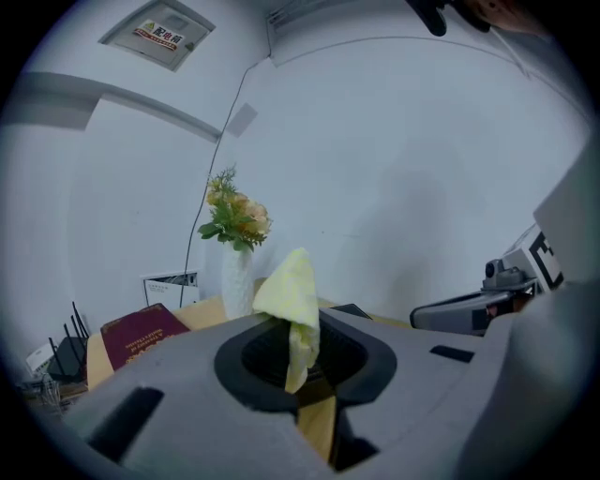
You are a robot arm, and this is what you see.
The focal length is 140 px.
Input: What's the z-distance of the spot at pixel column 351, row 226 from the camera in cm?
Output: roughly 43.6 cm
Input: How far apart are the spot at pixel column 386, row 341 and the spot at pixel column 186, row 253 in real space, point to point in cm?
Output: roughly 88.6 cm
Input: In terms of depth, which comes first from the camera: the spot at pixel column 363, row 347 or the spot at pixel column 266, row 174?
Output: the spot at pixel column 363, row 347
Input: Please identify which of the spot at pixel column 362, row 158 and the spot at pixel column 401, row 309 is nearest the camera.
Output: the spot at pixel column 401, row 309
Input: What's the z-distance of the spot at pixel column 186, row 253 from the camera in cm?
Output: roughly 64.7 cm
